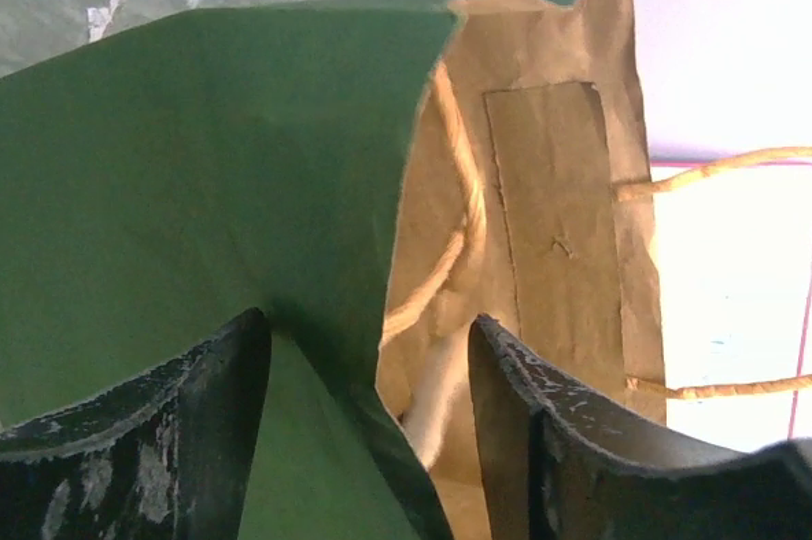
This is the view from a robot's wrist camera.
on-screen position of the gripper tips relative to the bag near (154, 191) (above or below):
Below
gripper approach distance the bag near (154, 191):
3.3 cm
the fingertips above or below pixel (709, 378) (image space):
Above
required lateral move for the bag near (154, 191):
Left
